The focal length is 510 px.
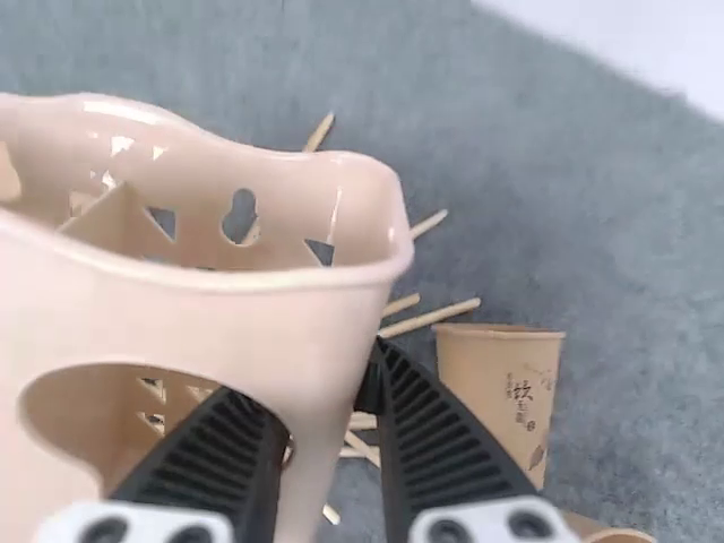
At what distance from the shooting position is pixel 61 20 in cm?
30.4

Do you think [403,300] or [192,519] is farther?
[403,300]

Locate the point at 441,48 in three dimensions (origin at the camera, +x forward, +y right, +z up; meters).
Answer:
(0.350, 0.046, 0.153)

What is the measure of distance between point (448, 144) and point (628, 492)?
0.836 ft

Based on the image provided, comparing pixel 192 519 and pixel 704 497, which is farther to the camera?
pixel 704 497

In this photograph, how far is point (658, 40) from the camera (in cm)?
33.9

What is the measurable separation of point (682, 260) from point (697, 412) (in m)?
0.105

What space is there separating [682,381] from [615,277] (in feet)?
0.275

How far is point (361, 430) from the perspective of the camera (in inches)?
11.87

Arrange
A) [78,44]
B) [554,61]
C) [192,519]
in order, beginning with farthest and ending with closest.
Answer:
[554,61]
[78,44]
[192,519]

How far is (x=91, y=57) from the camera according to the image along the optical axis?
30.5 centimetres

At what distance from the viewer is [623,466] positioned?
0.332 metres

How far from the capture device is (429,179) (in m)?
0.335

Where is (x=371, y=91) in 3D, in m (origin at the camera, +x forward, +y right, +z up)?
(0.336, -0.002, 0.119)

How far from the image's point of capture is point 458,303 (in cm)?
32.6

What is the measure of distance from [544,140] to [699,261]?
142 mm

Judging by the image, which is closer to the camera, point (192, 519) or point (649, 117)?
point (192, 519)

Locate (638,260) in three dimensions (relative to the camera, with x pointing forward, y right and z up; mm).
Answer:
(356, 184, 8)

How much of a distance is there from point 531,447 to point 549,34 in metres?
0.281

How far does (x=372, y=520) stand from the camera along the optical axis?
297 millimetres

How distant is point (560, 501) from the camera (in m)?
0.320

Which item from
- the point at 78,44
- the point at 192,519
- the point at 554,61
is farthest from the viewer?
the point at 554,61

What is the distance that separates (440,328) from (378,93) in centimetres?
16.2
